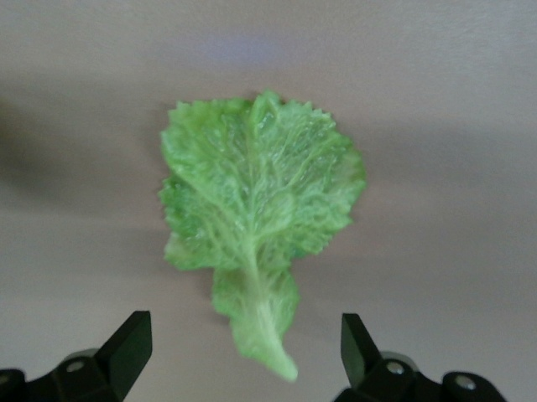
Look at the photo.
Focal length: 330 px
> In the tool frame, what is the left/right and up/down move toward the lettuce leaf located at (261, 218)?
Right by 0.6 cm, then up by 4.9 cm.
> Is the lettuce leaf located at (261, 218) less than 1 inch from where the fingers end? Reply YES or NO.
NO.
